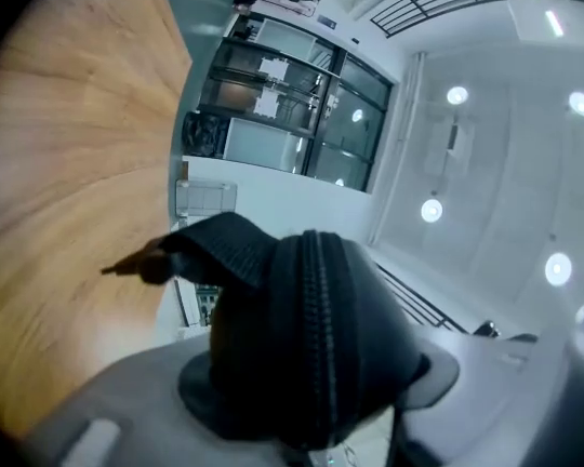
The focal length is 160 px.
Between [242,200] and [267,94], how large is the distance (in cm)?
211.8

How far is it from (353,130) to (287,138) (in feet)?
5.419

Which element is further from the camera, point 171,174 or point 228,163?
point 228,163

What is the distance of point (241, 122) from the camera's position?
2793mm

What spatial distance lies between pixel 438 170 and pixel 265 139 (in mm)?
3804

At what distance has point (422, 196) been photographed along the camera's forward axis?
3068 millimetres

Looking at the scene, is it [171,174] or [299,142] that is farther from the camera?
[299,142]

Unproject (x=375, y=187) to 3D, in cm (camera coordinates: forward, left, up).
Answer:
(374.6, -209.6, 120.1)

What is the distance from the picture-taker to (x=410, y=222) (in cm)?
329.6

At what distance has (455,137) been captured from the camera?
1953 mm

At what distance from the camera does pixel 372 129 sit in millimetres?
3503

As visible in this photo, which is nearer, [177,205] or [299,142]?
[177,205]

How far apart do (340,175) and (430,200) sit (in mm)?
2188

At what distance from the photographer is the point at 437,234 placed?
9.043ft

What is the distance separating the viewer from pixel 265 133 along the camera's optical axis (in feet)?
9.835

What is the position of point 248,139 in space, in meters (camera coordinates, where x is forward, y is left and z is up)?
(2.945, 0.880, 1.796)

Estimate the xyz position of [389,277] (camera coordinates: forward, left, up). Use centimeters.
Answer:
(238.9, -163.3, -74.1)

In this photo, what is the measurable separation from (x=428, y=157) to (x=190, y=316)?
678.0cm

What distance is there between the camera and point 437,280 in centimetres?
263.4

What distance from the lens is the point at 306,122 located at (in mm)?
3066

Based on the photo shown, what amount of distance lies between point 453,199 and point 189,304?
247.14 inches
